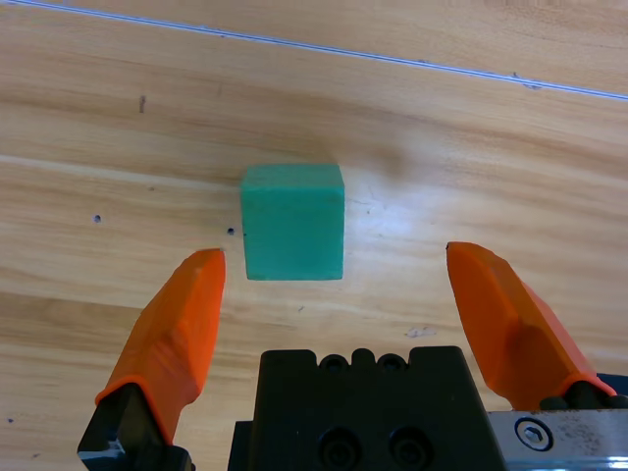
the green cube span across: 3.9 cm
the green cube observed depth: 14.8 cm
